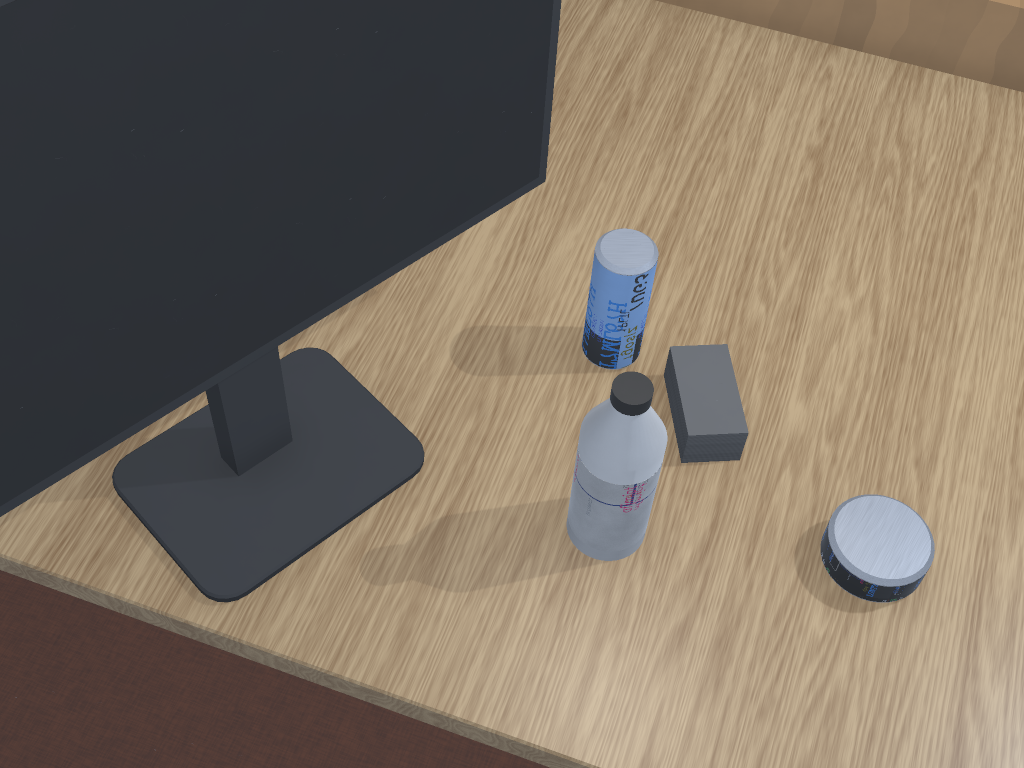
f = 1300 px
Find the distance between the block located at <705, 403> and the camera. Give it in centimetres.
About 110.0cm from the camera.
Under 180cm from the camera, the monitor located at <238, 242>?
Yes.
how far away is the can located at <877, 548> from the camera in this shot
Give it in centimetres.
It's about 102.7cm away.
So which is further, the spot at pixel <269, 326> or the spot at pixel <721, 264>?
The spot at pixel <721, 264>, I'd say.
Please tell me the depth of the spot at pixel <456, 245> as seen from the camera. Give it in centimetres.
125.5cm or so.
